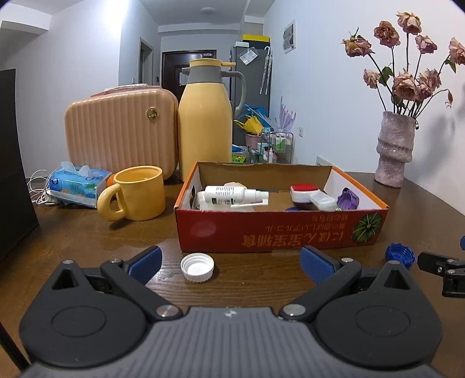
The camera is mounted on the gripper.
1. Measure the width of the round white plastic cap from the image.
Approximately 0.041 m.
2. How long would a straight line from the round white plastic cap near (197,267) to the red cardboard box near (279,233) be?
Approximately 0.115 m.
